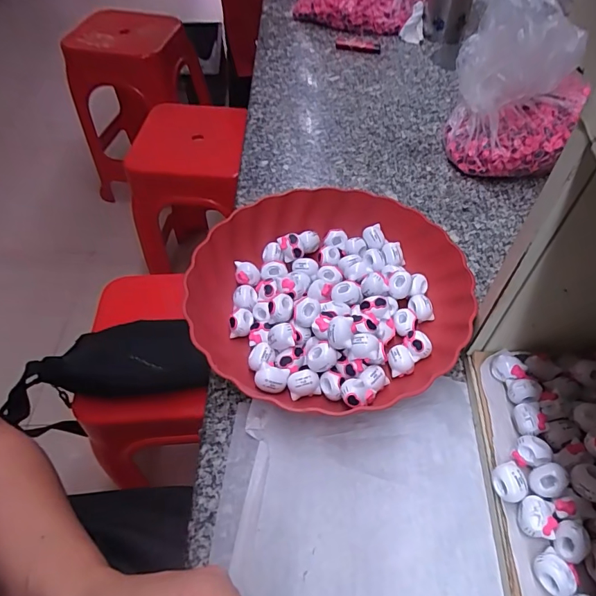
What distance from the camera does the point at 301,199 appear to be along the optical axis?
1.444 feet

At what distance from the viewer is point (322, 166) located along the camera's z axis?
555 millimetres

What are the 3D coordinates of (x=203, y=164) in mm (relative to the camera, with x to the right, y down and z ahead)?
(-218, -312, 1073)

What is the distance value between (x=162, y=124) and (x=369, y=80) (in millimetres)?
637

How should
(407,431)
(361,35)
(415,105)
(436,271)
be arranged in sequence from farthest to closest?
(361,35) → (415,105) → (436,271) → (407,431)

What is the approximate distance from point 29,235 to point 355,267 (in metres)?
1.56

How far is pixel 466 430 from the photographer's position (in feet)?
1.05

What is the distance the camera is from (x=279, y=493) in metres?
0.30

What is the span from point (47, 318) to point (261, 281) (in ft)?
4.47

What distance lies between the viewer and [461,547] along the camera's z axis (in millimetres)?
270

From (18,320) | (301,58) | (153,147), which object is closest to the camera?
(301,58)

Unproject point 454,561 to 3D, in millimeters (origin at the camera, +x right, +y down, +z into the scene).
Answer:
(107, 180, 265)

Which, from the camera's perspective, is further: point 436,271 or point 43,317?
point 43,317

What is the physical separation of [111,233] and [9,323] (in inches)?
18.34

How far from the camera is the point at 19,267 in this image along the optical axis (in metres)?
1.53

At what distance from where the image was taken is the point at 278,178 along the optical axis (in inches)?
21.47

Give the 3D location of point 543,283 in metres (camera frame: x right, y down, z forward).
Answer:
(0.166, -0.010, 0.273)

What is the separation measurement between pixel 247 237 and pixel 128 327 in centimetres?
33.7

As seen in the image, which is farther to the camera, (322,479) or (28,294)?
(28,294)

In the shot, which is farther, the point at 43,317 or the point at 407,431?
the point at 43,317

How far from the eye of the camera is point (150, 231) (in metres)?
1.22

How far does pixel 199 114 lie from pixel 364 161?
71.1 cm

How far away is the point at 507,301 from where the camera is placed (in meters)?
0.29
